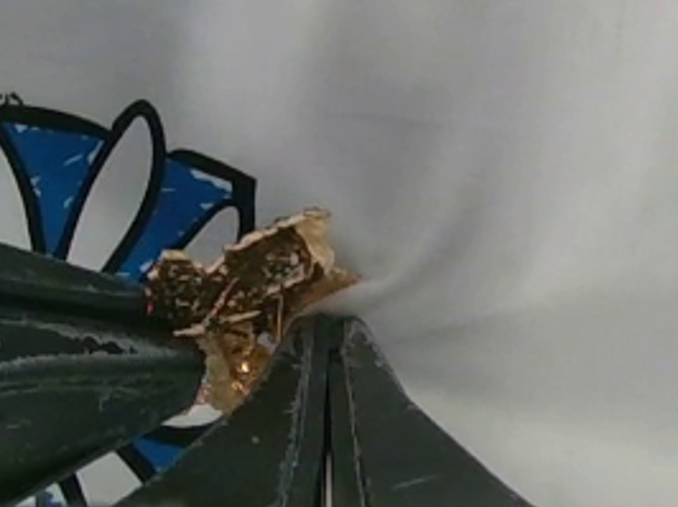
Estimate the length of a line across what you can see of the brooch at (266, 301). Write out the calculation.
Physical size ≈ 2.5 cm
Endpoints: (185, 337), (344, 267)
Apparent size = sqrt((344 - 185)^2 + (337 - 267)^2) = 174 px
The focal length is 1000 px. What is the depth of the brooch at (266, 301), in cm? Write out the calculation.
Distance = focal length * physical size / apparent size = 1000 * 2.5 / 174 = 14.4 cm
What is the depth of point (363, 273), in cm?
14.8
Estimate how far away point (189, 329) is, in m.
0.134
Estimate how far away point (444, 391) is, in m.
0.150
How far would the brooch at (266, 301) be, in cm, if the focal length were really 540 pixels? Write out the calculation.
Distance = focal length * physical size / apparent size = 540 * 2.5 / 174 = 7.8 cm
